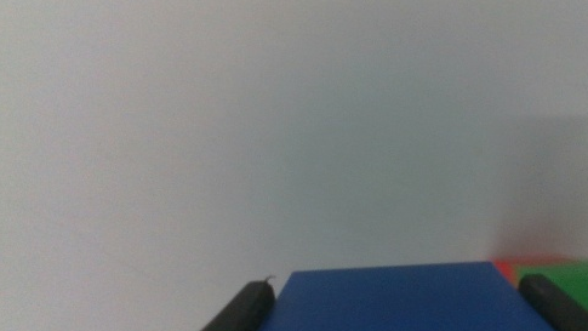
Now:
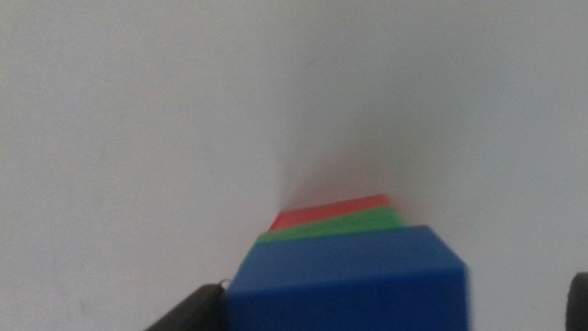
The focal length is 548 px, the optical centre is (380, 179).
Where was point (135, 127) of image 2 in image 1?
[421, 186]
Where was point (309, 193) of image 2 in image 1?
[523, 247]
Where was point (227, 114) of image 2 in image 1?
[480, 186]
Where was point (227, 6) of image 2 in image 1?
[492, 118]
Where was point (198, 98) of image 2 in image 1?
[465, 173]
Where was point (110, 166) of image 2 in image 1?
[400, 209]
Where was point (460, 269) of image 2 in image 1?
moved
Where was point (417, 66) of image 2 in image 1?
out of view
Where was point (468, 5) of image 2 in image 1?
out of view
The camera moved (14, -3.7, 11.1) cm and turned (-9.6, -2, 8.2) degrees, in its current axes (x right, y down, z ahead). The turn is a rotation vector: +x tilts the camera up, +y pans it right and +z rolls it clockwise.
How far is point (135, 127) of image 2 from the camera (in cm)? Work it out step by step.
In image 1: (421, 186)
Lens distortion: small
With the camera's turn undone = (421, 186) rotated by (9.6, 2, -8.2) degrees = (435, 86)
Shift in x = 435 - 135 = 300 px
Pixels from centre = 435 - 380 = 55 px
Depth = (focal length * move right - pixels from centre * move ahead) / shift = (548 * 14 - 55 * 11.1) / 300 = (7672 - 610.5) / 300 = 7061.5 / 300 = 23.5 cm
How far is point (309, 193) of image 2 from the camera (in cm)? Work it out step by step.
In image 1: (523, 247)
Lens distortion: small
With the camera's turn undone = (523, 247) rotated by (9.6, 2, -8.2) degrees = (545, 133)
Shift in x = 545 - 309 = 236 px
Pixels from centre = 545 - 380 = 165 px
Depth = (focal length * move right - pixels from centre * move ahead) / shift = (548 * 14 - 165 * 11.1) / 236 = (7672 - 1831.5) / 236 = 5840.5 / 236 = 24.7 cm
